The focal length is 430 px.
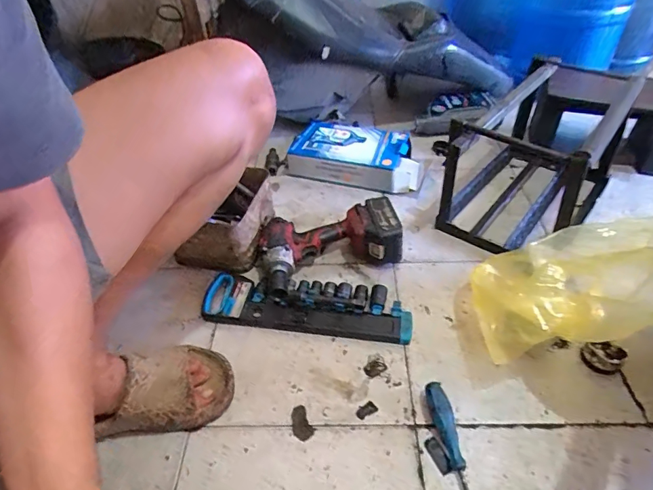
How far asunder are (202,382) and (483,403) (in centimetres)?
38.5

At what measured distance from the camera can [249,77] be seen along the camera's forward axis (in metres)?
0.440

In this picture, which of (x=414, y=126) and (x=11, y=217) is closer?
(x=11, y=217)

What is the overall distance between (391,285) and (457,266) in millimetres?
135

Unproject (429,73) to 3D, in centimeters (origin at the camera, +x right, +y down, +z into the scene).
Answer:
(24.3, -40.4, 101.6)

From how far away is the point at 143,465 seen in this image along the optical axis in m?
0.538

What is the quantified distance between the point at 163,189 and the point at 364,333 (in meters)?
0.366

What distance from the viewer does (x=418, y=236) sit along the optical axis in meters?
0.836

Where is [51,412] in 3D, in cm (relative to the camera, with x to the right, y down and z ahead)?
(-18.2, 11.1, 28.5)

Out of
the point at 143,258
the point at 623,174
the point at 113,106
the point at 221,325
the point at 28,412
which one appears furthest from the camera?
the point at 623,174

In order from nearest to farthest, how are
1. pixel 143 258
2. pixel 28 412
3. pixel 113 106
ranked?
pixel 28 412 → pixel 113 106 → pixel 143 258

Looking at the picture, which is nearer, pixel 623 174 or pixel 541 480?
pixel 541 480

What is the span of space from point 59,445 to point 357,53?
2.965 feet

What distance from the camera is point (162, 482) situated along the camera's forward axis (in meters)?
0.526

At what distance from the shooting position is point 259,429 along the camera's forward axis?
0.567 m

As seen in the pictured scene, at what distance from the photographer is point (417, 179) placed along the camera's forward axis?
2.948 feet

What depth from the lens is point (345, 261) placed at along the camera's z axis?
0.791 metres

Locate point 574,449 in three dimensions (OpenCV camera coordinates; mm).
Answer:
(309, 254, 537)

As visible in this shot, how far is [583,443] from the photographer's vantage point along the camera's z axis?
54.3 cm

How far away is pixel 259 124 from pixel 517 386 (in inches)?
19.56

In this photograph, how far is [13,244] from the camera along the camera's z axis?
29.7 centimetres

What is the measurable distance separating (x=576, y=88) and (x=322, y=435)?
0.852 meters

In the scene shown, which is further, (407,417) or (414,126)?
(414,126)
